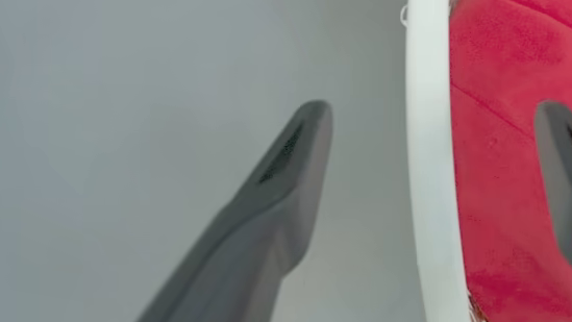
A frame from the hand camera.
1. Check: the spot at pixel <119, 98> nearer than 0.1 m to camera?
Nope.
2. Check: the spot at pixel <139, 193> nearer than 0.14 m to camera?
Nope.
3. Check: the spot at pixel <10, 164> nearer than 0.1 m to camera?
Nope.
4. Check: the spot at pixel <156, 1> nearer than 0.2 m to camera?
Nope.
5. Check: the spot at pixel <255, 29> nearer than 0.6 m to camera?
Yep.
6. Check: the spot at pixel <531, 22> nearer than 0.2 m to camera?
Yep.
